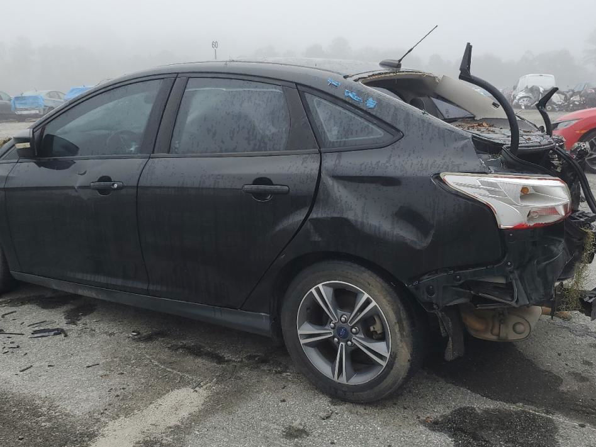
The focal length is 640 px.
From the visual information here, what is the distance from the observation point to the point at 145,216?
11.6 ft

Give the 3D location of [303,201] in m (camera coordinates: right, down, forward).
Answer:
(0.02, -0.10, 3.07)

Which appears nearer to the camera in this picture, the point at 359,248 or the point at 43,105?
the point at 359,248

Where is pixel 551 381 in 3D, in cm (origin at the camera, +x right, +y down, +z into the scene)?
(132, 82, 336)

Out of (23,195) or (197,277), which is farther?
(23,195)

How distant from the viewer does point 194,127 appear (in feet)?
11.5

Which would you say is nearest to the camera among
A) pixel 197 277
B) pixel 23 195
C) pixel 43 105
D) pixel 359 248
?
pixel 359 248

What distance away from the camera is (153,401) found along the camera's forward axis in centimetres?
315

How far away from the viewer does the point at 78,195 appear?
3.82 meters

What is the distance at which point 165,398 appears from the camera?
3.18 meters

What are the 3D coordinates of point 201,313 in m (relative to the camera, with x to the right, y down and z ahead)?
(-0.54, 0.50, 3.54)

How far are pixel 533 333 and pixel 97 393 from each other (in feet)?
8.50

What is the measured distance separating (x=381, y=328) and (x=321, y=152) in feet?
2.90

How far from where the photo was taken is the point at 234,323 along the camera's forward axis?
344 cm

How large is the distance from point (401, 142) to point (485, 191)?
447 mm

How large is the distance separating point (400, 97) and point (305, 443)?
181 cm

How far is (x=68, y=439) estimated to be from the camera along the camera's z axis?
2.83 meters

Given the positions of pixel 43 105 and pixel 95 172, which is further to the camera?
pixel 43 105

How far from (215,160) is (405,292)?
119cm

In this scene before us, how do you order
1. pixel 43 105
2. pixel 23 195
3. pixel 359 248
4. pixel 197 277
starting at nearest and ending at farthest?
1. pixel 359 248
2. pixel 197 277
3. pixel 23 195
4. pixel 43 105

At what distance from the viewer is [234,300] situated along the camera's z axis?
134 inches

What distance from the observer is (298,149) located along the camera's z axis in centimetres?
315

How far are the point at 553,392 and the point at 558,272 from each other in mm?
724
